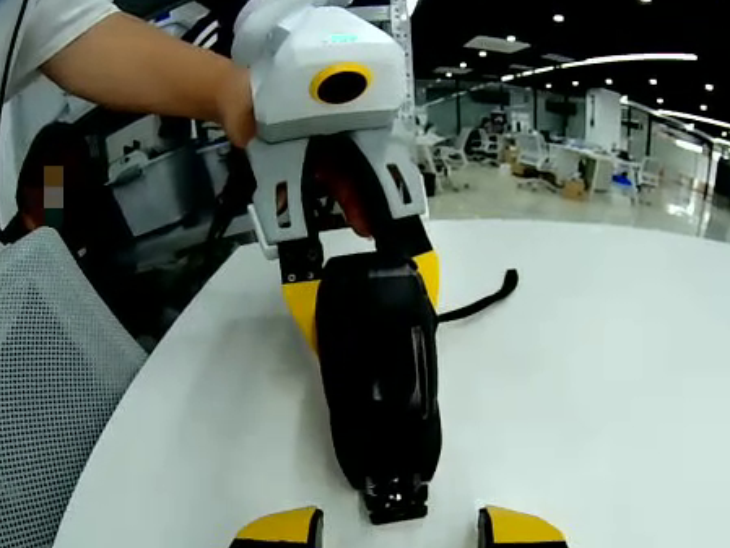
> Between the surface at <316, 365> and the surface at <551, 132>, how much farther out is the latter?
Approx. 4.280 m.
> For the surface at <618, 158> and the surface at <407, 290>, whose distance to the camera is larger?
The surface at <618, 158>.
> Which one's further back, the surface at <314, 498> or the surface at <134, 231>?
The surface at <134, 231>.
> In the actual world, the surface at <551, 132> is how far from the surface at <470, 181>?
Approx. 1.951 m.
